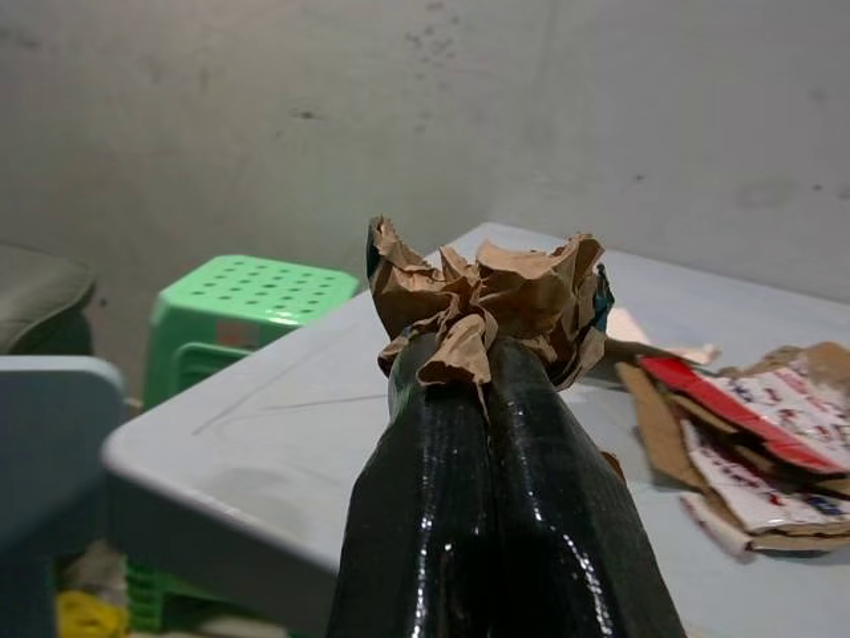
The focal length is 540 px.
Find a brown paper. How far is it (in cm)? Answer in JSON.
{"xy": [533, 298], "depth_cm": 11.4}
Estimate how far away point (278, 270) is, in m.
0.908
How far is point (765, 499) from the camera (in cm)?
25.5
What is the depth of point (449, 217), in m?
0.938
